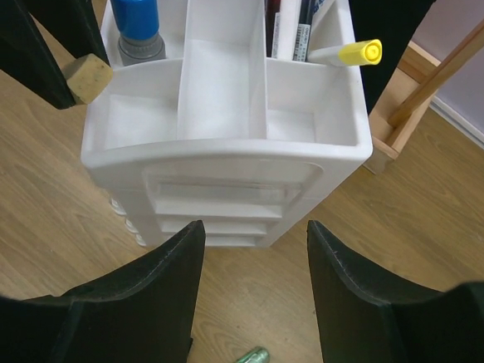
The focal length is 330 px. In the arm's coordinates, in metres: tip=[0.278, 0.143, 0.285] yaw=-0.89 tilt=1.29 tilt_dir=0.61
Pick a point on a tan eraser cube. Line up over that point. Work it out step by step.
Tan eraser cube: at (87, 76)
Going straight down, the gripper lands at: (215, 289)
Offset right in the image ~ -0.079 m
Offset up in the image ~ 0.063 m
Image right, in the arm's axes = (cos(yaw), sin(yaw)) = (cos(-0.89), sin(-0.89)) = (0.629, -0.777)
Image up, in the arm's axes = (-sin(yaw), cos(yaw)) = (0.777, 0.629)
Move = offset right * image right + offset up * image up = -0.079 * (0.629, -0.777) + 0.063 * (0.777, 0.629) = (-0.001, 0.101) m
Target = tip + move = (0.278, 0.143) + (-0.001, 0.101) = (0.277, 0.244) m
Distance to move = sqrt((-0.001)**2 + 0.101**2) = 0.101 m
Lined up before the move (within 0.02 m)? 0.101 >= 0.02, so no
